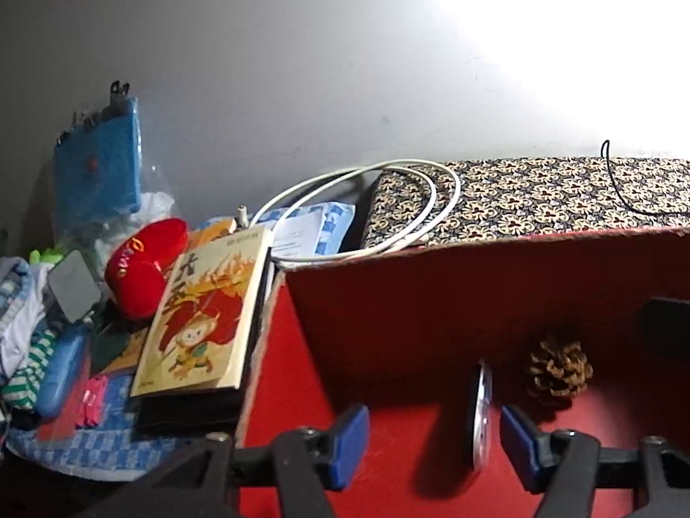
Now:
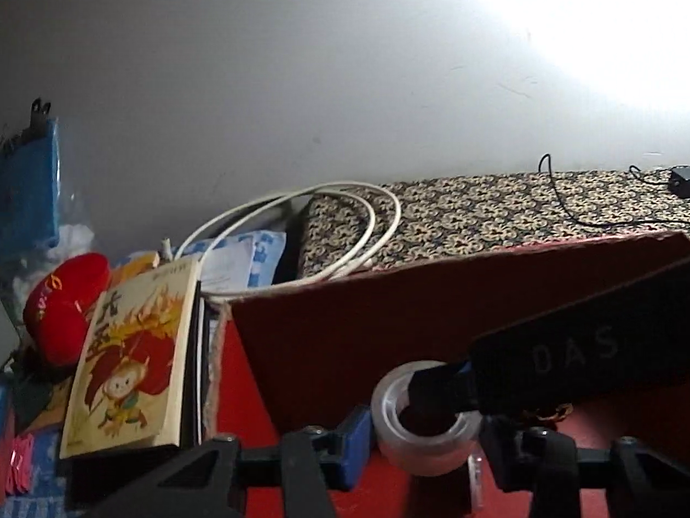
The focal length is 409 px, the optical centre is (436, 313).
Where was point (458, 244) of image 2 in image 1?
[511, 224]
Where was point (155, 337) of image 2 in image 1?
[226, 296]
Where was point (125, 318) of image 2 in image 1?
[201, 277]
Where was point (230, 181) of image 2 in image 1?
[304, 156]
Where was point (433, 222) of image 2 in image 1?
[491, 202]
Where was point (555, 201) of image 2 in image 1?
[612, 187]
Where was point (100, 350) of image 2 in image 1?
[176, 305]
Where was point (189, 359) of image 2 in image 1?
[255, 316]
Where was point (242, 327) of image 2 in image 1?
[295, 294]
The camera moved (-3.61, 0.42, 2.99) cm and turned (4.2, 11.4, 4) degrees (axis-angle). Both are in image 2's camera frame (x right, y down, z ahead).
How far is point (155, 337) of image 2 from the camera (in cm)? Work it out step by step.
Same point in image 1: (226, 296)
Lens distortion: too large to triangulate
Depth ≈ 28.8 cm
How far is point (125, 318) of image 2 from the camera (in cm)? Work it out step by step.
Same point in image 1: (201, 277)
Lens distortion: too large to triangulate
Depth ≈ 30.6 cm
